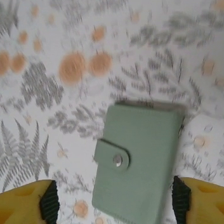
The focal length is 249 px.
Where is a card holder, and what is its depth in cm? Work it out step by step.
Location: (139, 162)
Opposite edges: (123, 221), (145, 101)
Size in pixels = √((145 − 123)² + (221 − 101)²) = 122 px
Real size ≈ 11.3 cm
Distance from the camera = focal length × real size / size in pixels = 249 × 11.3 / 122 = 23.1 cm
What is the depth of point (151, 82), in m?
0.251
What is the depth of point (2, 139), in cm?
35.2
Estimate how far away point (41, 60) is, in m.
0.340
